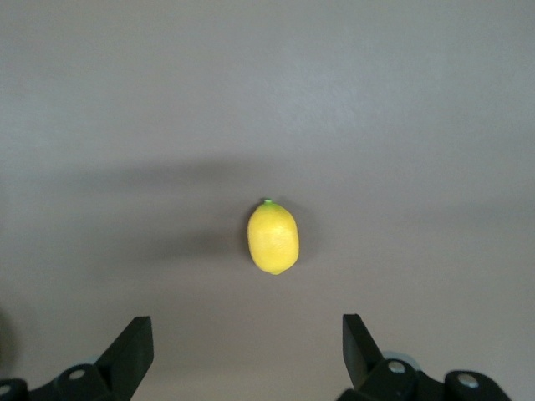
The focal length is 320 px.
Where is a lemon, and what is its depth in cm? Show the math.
Position in the image: (272, 227)
Edge pixels: (268, 198), (277, 274)
Apparent size = sqrt((277 - 268)**2 + (274 - 198)**2) = 77 px
Physical size ~ 9.4 cm
Distance from the camera = focal length * physical size / apparent size = 320 * 9.4 / 77 = 39.1 cm
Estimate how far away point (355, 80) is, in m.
0.383
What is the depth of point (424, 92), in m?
0.386
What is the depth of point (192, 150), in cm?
40.1
